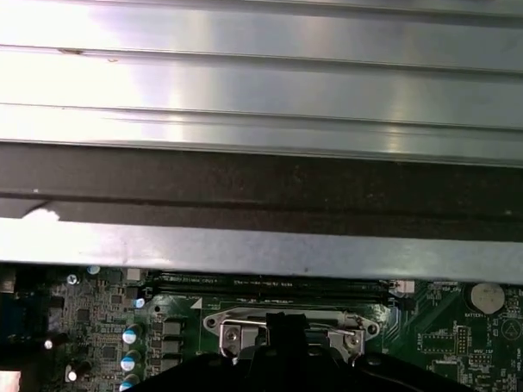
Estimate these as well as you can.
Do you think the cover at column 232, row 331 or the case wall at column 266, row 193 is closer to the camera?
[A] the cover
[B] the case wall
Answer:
B
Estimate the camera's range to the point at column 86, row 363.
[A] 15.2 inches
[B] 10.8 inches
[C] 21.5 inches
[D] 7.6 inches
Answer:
D
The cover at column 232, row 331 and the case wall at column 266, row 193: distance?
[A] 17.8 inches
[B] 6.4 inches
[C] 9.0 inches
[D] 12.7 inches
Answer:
B
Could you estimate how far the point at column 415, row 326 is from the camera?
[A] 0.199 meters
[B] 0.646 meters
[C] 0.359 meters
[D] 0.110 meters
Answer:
A
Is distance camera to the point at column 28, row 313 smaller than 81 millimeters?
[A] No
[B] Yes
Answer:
A
